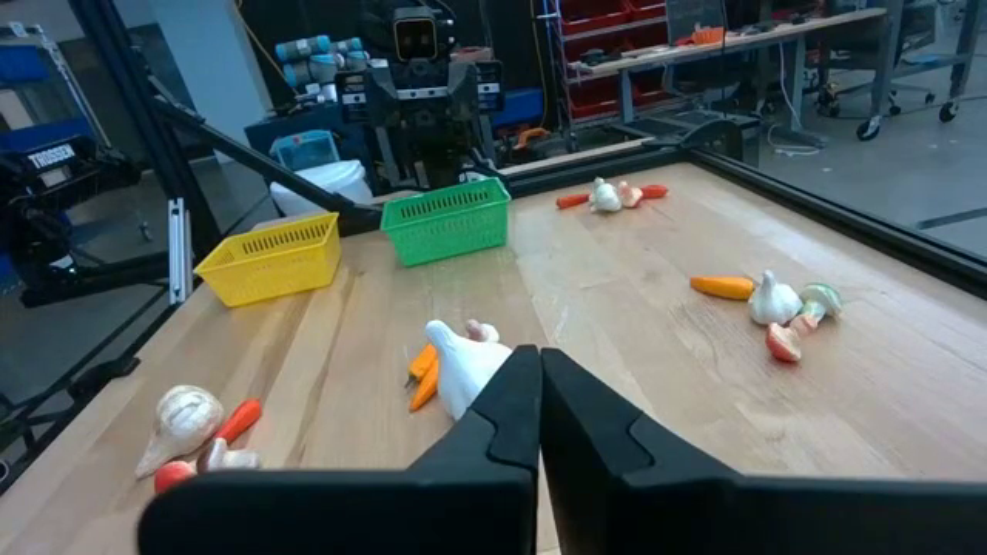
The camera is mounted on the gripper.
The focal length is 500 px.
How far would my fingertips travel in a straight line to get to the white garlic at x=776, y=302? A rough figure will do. 12 in
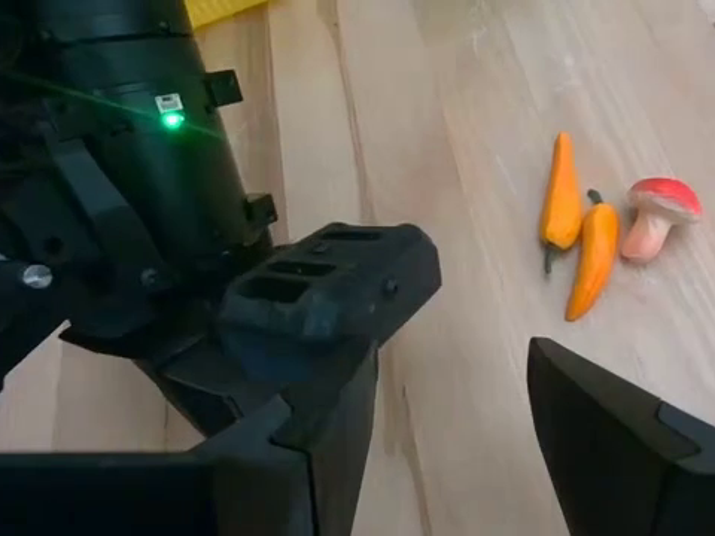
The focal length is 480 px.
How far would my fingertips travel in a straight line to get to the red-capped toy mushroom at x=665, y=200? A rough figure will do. 5 in
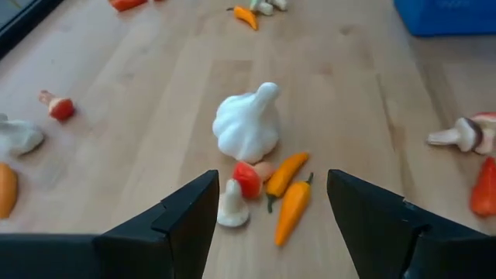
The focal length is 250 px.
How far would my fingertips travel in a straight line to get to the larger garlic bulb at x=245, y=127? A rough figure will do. 4 in
